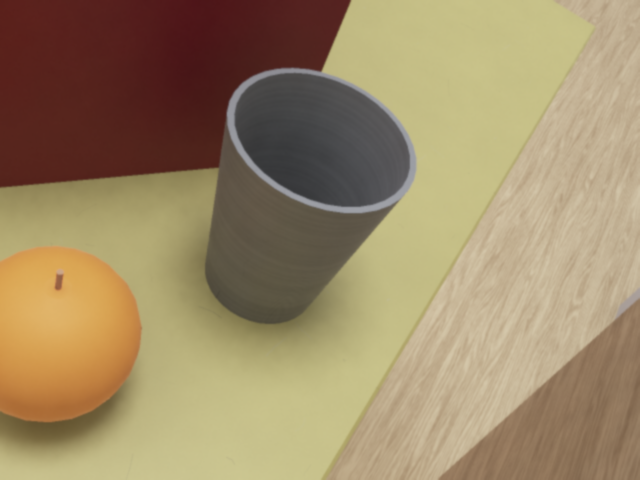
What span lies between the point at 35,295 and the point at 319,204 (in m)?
0.111

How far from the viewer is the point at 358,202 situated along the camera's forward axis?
1.235 feet

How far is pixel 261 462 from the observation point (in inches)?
13.46

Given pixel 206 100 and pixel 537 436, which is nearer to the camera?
pixel 206 100

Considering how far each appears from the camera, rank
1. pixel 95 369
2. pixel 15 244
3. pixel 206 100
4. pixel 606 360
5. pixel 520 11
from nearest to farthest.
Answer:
pixel 95 369 → pixel 15 244 → pixel 206 100 → pixel 520 11 → pixel 606 360

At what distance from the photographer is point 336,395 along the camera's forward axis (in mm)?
375

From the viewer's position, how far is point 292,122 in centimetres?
37.1

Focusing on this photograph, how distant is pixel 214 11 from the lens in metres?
0.351

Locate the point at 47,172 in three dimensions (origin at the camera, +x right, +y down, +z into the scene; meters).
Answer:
(-0.137, -0.034, 0.391)

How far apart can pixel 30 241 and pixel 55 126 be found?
0.185ft

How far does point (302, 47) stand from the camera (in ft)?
1.288

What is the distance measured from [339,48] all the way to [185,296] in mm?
251

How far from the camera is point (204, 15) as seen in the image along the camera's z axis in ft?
1.151

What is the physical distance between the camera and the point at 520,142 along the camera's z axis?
555 mm

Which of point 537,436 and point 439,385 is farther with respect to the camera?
point 439,385

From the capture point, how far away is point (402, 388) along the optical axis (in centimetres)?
132.9

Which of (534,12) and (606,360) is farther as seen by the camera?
(606,360)

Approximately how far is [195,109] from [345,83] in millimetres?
85

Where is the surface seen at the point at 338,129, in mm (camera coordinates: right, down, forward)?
(9, -53, 372)

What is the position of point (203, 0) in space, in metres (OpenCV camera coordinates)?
(-0.052, -0.106, 0.344)

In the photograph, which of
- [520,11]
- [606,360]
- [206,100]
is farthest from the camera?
[606,360]

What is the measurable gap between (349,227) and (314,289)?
0.059 metres
